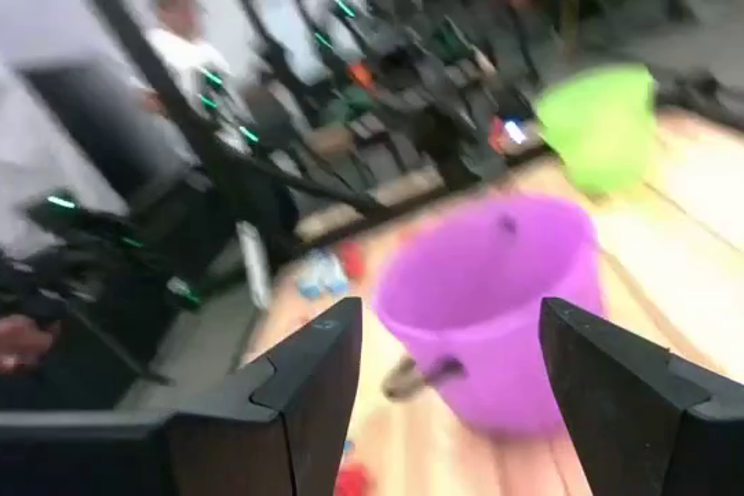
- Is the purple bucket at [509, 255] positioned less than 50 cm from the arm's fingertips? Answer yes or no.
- yes
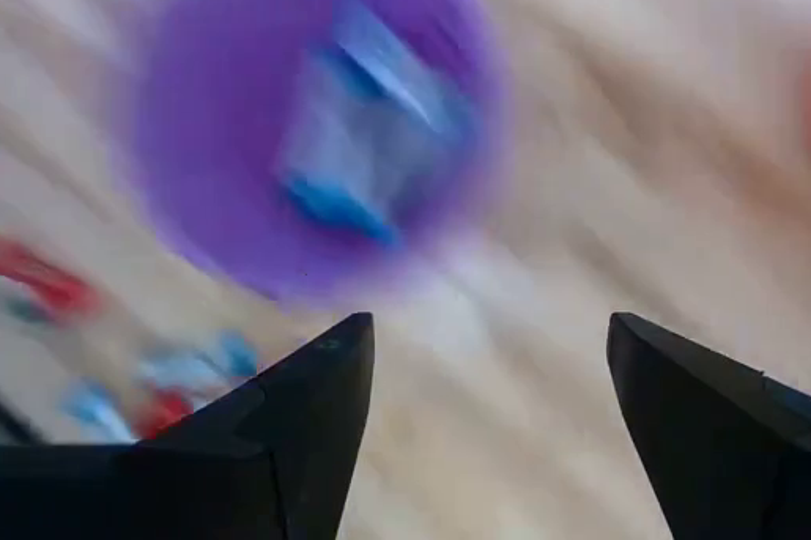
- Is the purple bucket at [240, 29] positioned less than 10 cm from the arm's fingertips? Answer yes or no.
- no
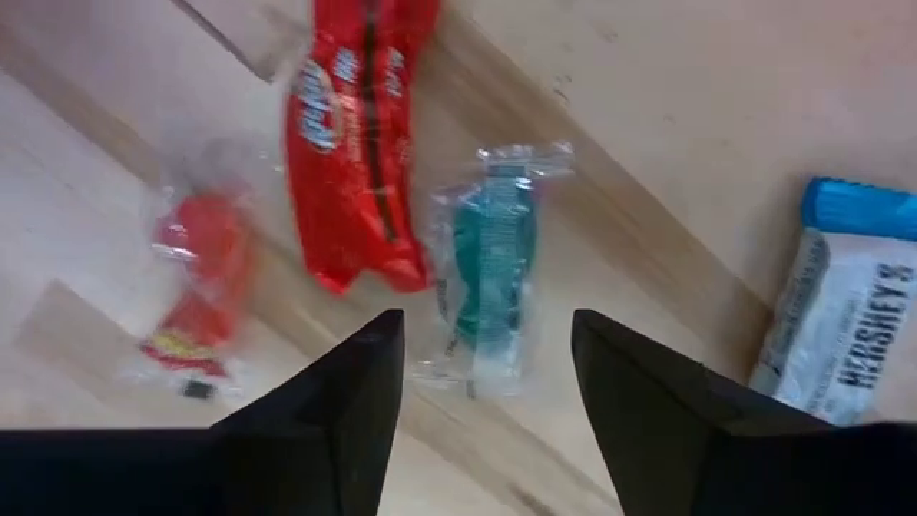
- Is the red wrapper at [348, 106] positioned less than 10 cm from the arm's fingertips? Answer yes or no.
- yes
